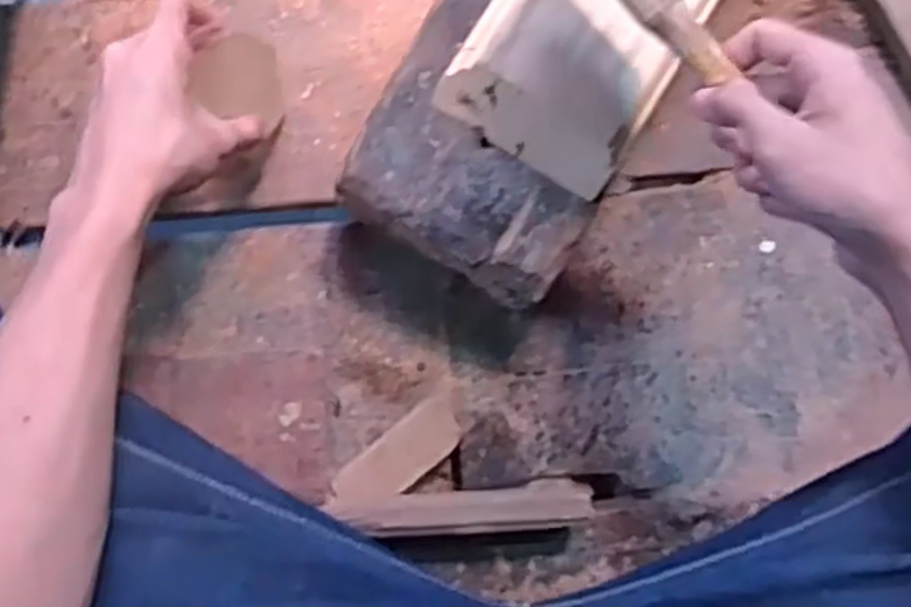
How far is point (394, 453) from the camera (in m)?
0.598
